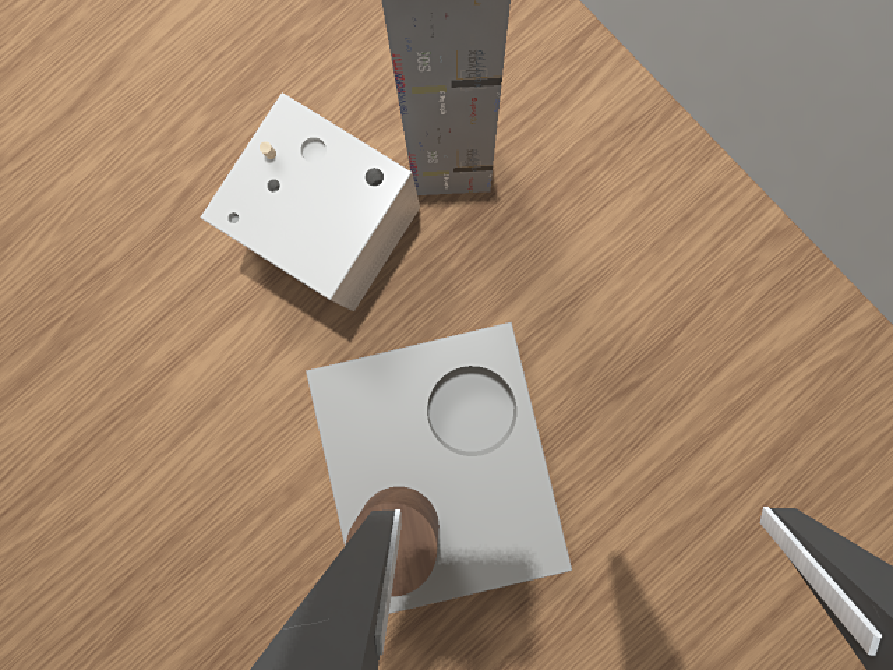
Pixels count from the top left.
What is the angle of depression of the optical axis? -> 87°
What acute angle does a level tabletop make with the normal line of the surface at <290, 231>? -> 90°
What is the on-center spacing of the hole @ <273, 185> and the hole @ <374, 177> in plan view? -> 5cm
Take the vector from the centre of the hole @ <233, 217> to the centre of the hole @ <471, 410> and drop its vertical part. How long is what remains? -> 16cm
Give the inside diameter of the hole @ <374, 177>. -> 1cm
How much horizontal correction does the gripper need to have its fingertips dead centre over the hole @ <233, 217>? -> 18cm
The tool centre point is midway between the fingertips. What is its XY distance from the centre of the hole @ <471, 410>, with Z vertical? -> 2cm
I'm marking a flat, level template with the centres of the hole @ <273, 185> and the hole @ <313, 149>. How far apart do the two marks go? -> 3cm
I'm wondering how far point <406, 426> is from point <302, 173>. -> 15cm
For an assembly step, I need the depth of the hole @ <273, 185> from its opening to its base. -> 1cm
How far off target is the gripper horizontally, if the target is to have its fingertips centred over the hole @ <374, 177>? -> 15cm
